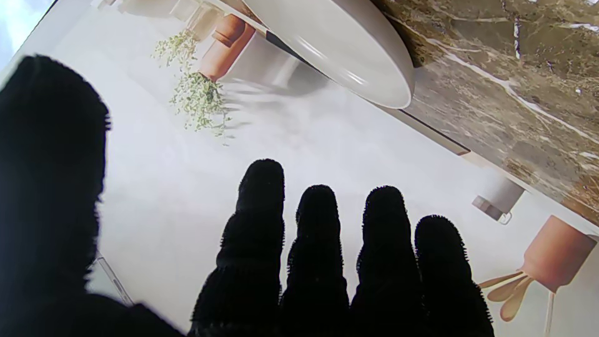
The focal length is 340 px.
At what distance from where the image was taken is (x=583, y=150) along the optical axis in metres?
0.295

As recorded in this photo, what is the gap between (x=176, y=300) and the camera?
708 millimetres

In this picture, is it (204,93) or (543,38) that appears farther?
(204,93)

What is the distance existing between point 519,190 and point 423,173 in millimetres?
156

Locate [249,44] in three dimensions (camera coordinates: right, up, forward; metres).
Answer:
(-0.116, 0.289, 0.782)

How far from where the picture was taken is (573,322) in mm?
528

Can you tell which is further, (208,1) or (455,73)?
(208,1)

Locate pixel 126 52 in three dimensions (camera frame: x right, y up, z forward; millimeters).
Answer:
(-453, 304, 875)

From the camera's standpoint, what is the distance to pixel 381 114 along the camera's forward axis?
0.672m

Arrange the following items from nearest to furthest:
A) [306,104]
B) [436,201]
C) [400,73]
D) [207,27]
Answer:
1. [400,73]
2. [436,201]
3. [306,104]
4. [207,27]

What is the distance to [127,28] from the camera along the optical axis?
2.920 ft

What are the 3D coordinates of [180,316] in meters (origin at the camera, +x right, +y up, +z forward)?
(-0.242, -0.298, 0.699)

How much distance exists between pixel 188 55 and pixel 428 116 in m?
0.597

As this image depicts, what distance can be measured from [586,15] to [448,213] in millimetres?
484

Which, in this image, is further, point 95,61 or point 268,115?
point 95,61

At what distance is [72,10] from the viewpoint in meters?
0.967

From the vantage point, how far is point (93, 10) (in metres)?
0.943

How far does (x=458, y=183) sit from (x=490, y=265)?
0.475 feet

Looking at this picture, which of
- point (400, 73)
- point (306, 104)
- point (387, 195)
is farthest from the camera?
point (306, 104)

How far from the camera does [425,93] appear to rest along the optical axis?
41.8 centimetres

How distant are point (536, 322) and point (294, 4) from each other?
59.2 centimetres

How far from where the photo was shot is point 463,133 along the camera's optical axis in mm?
468

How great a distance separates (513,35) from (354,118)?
47.1 cm
